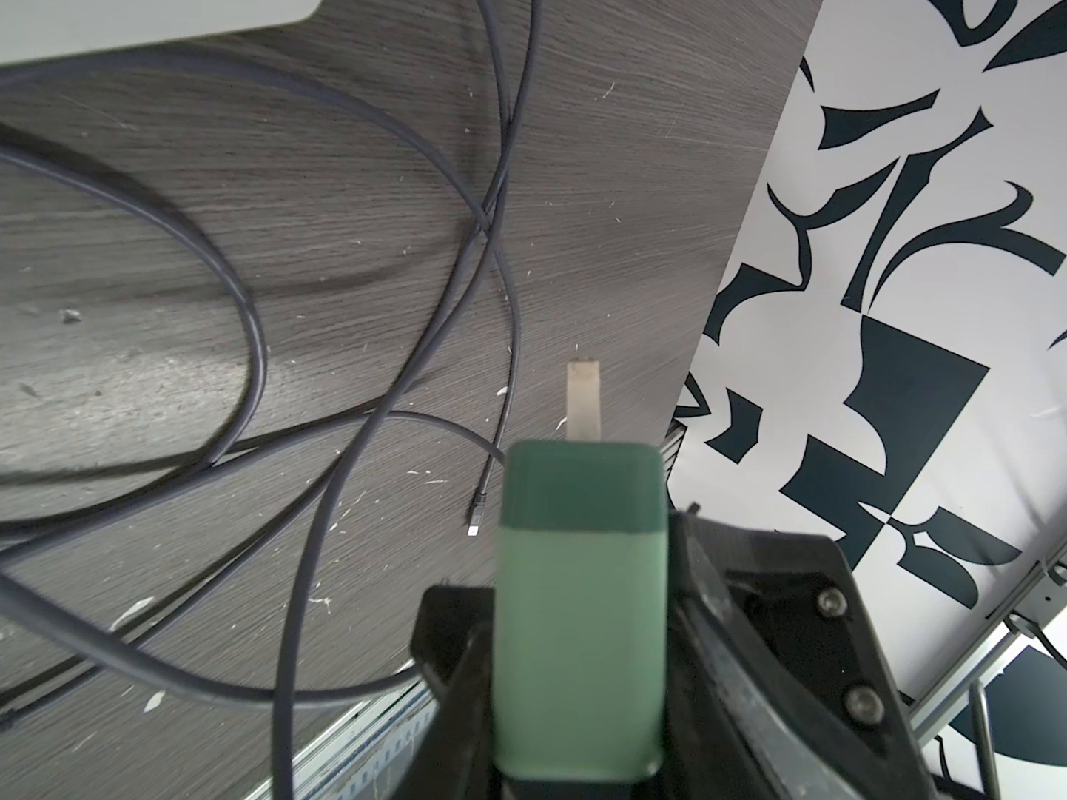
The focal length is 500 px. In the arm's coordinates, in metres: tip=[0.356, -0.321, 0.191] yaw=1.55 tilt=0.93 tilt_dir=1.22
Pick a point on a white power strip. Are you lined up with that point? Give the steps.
White power strip: pixel (44, 19)
Going straight down, the gripper lands at: (185, 319)
Error right in the image: about 0.000 m
Error up in the image: about 0.085 m
Image right, in the arm's axes = (cos(yaw), sin(yaw)) = (cos(1.55), sin(1.55)) = (0.021, 1.000)
Image up, in the arm's axes = (-sin(yaw), cos(yaw)) = (-1.000, 0.021)
Move = error right * image right + error up * image up = 0.000 * (0.021, 1.000) + 0.085 * (-1.000, 0.021) = (-0.085, 0.002) m
Goal = tip + move = (0.356, -0.321) + (-0.085, 0.002) = (0.271, -0.319) m
Distance to move = sqrt((-0.085)^2 + 0.002^2) = 0.085 m
Lined up (within 0.02 m)? 0.085 >= 0.02, so no
